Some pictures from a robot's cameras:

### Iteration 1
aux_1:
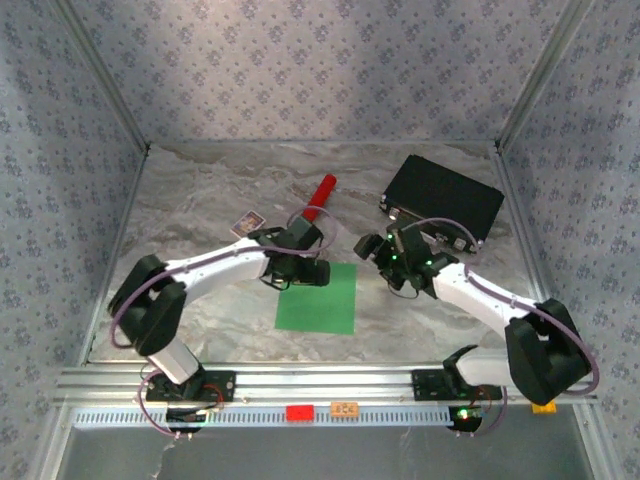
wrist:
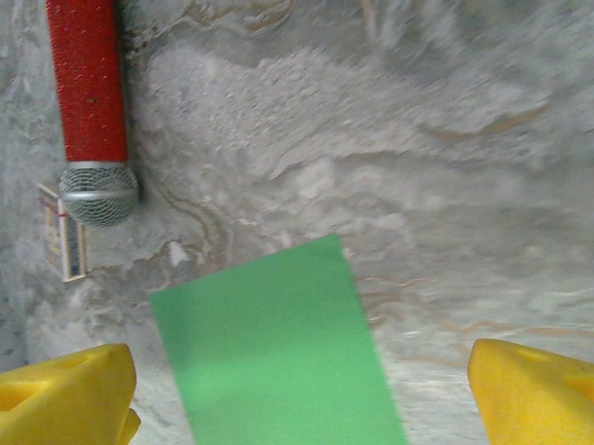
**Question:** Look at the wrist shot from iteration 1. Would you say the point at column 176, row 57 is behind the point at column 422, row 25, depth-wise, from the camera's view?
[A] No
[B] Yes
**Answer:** [B]

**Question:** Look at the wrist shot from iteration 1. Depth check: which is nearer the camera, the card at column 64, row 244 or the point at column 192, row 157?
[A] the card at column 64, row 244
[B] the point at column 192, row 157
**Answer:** [B]


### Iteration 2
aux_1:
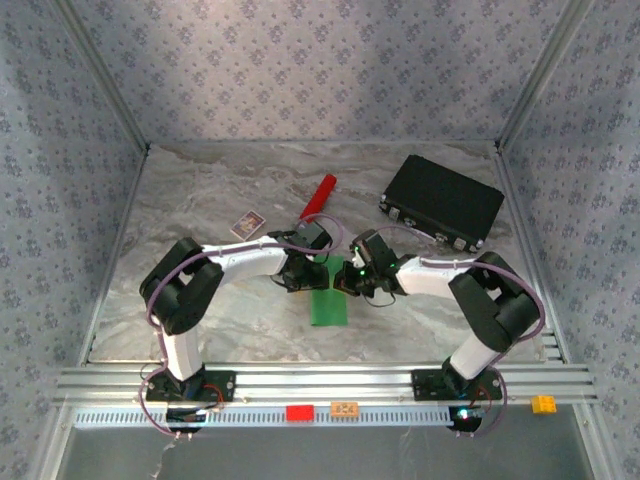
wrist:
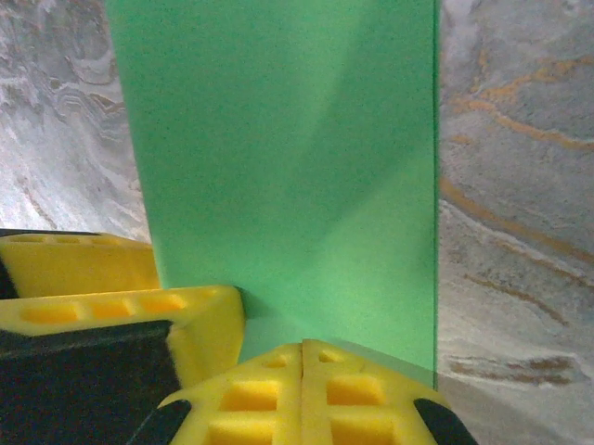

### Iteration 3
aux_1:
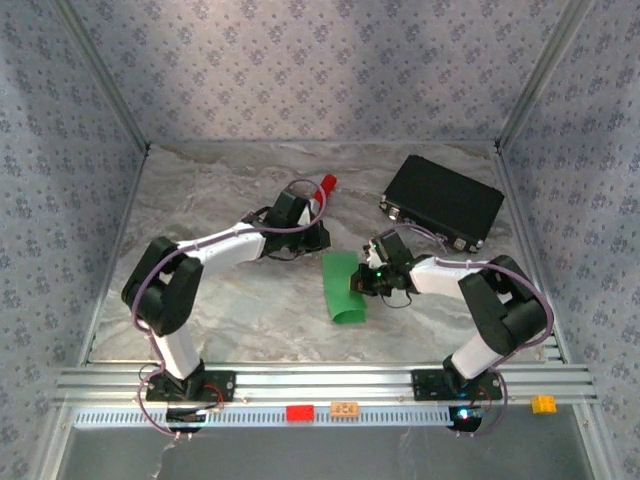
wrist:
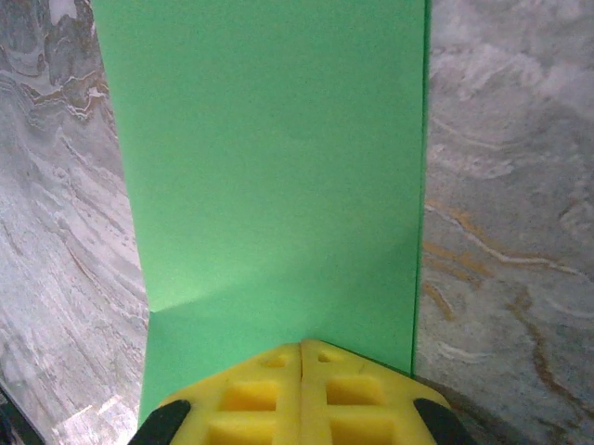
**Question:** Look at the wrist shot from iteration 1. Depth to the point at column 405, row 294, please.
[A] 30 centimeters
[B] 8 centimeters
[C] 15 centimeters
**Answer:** [C]

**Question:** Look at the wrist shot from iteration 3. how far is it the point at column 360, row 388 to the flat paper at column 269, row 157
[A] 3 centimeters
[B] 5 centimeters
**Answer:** [B]

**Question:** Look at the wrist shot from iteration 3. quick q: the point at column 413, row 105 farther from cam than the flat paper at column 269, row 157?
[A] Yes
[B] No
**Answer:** [B]

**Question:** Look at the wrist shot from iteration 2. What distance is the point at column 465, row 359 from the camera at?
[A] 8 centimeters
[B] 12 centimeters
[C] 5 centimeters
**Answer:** [A]

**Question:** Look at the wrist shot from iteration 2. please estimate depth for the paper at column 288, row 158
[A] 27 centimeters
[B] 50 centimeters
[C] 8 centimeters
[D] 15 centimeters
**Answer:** [C]

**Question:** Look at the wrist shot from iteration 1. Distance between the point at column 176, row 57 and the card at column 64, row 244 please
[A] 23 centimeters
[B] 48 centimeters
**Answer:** [A]

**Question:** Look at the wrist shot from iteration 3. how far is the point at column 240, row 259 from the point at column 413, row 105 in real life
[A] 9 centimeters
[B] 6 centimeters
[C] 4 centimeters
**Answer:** [B]

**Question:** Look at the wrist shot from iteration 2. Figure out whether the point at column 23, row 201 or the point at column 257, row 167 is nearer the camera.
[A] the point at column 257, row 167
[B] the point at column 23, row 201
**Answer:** [A]

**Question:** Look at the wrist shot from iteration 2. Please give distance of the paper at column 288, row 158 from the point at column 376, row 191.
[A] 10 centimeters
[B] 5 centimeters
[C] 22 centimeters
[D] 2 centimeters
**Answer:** [D]

